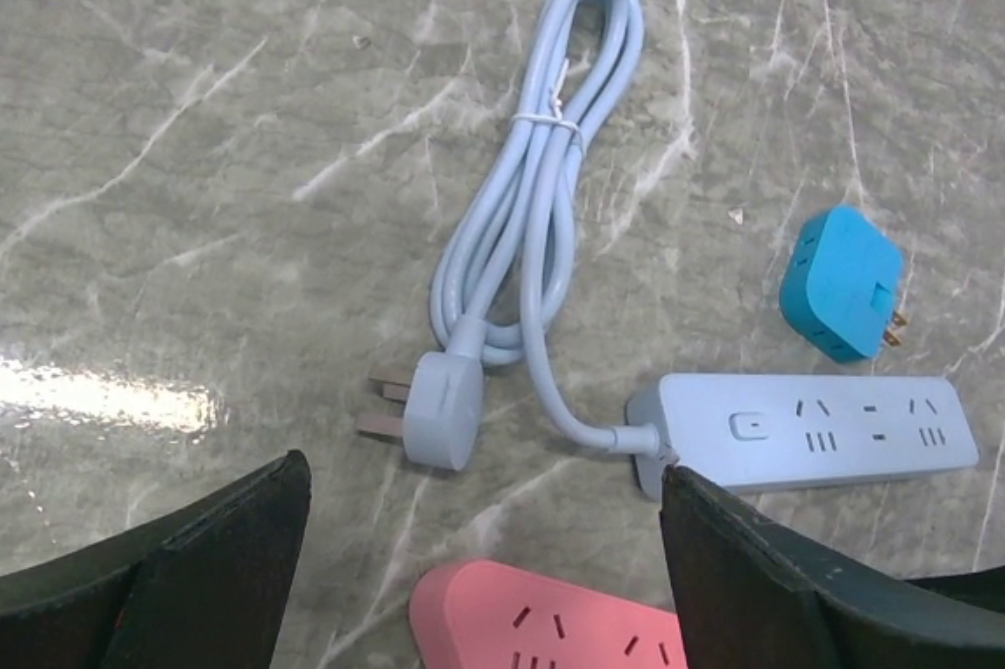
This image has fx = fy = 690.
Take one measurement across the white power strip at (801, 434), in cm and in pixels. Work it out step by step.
Physical span ~ 4.6 cm
Edge pixels: (801, 485), (803, 374)
Apparent span = sqrt((803 - 801)**2 + (485 - 374)**2) = 111 px
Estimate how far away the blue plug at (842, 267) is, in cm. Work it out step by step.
Physical span ~ 7.2 cm
Edge pixels: (833, 359), (848, 207)
Apparent span = sqrt((848 - 833)**2 + (359 - 207)**2) = 153 px
Distance = focal length * physical span / apparent span = 690 * 7.2 / 153 = 32.5 cm
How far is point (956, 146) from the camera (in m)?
0.397
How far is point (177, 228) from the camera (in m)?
0.214
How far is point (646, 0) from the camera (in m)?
0.309
